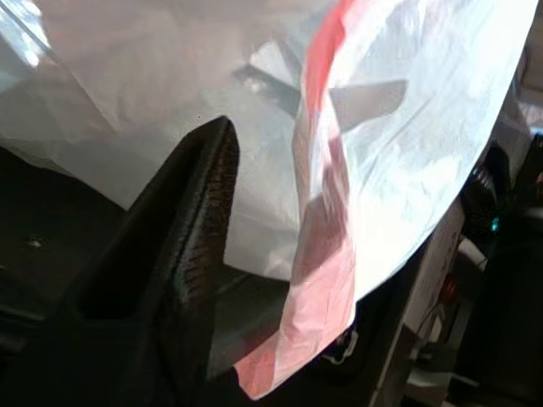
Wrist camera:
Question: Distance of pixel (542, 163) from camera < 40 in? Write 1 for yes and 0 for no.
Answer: 1

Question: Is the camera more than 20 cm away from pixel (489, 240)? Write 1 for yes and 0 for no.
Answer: 1

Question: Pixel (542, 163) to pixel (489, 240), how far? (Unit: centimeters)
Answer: Close to 20.0 cm.

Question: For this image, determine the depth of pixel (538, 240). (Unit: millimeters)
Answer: 424 mm, roughly.

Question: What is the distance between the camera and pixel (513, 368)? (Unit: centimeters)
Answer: About 39.6 cm from the camera.

